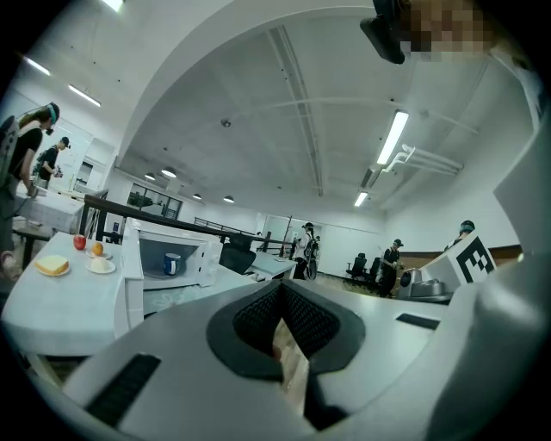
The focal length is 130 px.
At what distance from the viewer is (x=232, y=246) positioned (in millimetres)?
1282

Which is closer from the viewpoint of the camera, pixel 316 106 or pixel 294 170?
pixel 316 106

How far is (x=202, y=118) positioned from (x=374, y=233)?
22.726ft

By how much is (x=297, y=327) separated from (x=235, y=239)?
131.9 centimetres

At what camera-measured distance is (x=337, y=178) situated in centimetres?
405.1

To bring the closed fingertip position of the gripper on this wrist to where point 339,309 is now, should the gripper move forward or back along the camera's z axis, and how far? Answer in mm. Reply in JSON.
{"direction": "back", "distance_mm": 52}

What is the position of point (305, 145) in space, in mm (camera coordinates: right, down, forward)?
(687, -1780, 2940)

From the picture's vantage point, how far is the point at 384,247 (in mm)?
4294

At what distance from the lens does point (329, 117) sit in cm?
199.7

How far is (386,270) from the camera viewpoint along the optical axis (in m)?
1.93

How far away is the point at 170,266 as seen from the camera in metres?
0.46

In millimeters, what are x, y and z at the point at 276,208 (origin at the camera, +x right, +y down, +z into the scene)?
(-24, -439, 5658)

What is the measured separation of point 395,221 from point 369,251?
5.108 ft

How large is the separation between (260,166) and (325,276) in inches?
187.20

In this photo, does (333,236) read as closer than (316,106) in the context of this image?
No

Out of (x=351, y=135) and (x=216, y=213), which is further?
(x=216, y=213)

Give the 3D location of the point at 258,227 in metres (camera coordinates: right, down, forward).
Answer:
(-0.786, 0.415, 5.442)

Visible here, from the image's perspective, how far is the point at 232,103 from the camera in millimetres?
2016

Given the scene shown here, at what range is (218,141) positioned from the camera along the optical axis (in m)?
3.19

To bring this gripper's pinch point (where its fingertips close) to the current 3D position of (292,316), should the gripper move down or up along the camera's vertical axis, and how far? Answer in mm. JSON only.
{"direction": "down", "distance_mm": 19}

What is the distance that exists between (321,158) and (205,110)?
3.05 m

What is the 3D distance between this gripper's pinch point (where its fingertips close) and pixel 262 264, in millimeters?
1499

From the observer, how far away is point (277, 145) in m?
3.16

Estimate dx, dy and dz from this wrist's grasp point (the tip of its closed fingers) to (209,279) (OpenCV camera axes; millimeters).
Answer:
(-361, 268, 489)

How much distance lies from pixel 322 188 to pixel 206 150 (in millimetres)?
4291

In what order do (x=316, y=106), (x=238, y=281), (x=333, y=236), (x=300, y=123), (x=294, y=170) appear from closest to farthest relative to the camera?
(x=238, y=281) < (x=316, y=106) < (x=300, y=123) < (x=294, y=170) < (x=333, y=236)

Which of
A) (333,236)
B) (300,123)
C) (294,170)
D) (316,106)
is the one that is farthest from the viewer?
(333,236)
